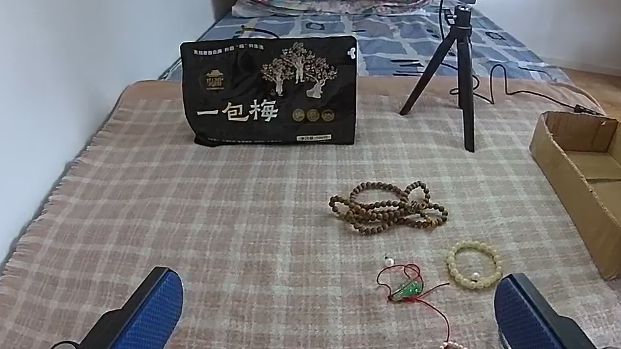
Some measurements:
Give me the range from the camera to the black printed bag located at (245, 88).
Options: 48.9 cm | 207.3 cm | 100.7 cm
48.9 cm
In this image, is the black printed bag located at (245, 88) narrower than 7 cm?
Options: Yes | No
No
